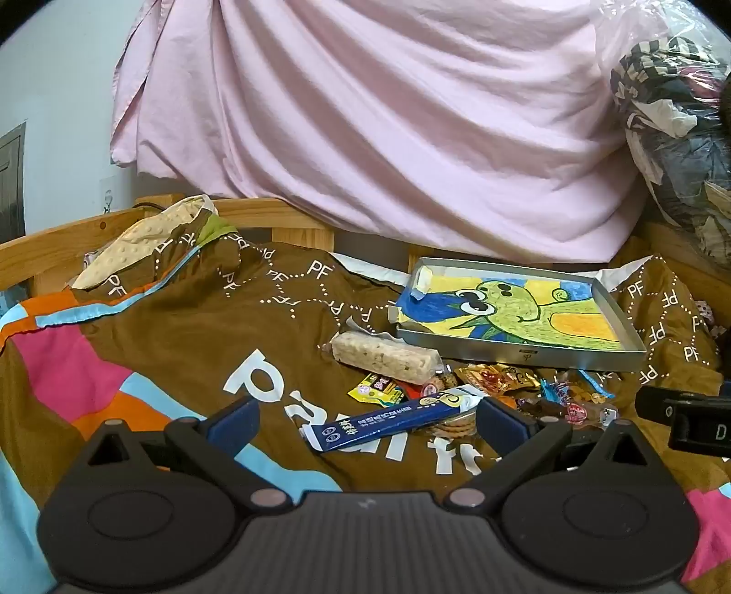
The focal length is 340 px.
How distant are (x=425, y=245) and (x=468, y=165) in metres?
0.183

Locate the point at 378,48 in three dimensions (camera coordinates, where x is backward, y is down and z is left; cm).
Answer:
(-48.0, -49.4, -1.9)

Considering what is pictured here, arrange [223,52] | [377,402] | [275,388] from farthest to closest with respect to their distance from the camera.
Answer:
1. [223,52]
2. [377,402]
3. [275,388]

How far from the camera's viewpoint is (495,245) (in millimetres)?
582

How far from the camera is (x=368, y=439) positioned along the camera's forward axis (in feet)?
0.882

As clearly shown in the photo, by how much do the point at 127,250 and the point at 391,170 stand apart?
43.5cm

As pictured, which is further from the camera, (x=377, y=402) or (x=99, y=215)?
(x=99, y=215)

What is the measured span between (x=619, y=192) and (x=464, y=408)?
2.113 ft

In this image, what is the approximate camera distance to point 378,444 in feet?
0.878

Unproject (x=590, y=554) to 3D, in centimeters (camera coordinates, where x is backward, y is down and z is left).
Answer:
(-3.7, 3.9, -3.7)

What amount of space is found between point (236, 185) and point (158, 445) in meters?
0.639

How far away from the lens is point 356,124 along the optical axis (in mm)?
508

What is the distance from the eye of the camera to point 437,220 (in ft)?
1.885

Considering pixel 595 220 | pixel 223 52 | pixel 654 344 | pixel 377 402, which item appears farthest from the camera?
pixel 595 220

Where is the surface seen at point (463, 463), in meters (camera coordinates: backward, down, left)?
(-0.267, 0.126, -0.082)

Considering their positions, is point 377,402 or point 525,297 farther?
point 525,297

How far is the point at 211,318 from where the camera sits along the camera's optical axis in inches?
13.77

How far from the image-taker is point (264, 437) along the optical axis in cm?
24.4

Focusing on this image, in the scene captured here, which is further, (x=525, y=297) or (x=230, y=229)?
(x=525, y=297)

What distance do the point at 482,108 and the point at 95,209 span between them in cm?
93.0

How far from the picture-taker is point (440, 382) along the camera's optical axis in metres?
0.358

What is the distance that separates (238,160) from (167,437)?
2.120 ft

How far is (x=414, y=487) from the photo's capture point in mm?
229
